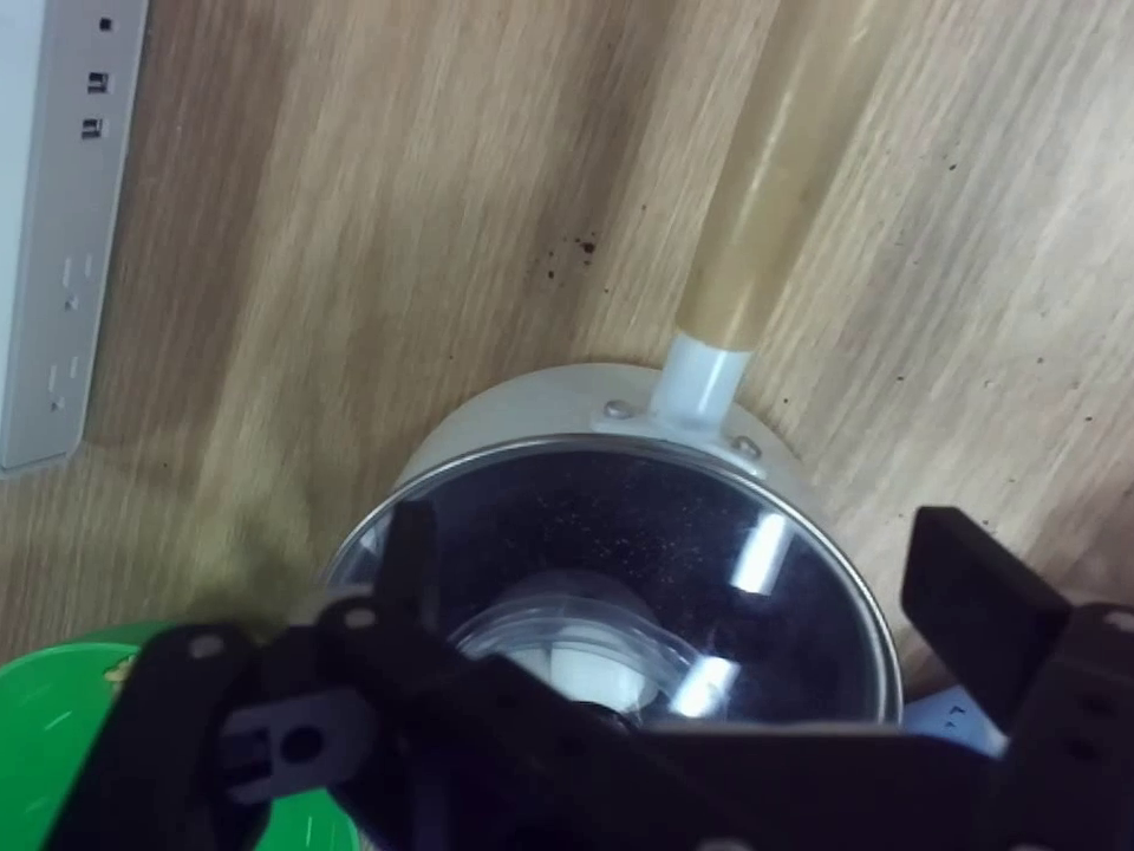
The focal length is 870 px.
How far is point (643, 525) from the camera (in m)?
0.226
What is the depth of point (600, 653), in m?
0.228
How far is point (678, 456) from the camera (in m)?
0.218
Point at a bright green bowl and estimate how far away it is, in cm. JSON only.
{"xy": [36, 710], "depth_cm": 32.6}
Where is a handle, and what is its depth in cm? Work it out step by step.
Pixel: (749, 258)
Edge pixels: (731, 146), (830, 182)
Apparent span = √((830 − 731)² + (182 − 146)²) = 105 px
Actual span ≈ 2.4 cm
Depth = focal length × actual span / apparent span = 870 × 2.4 / 105 = 19.9 cm
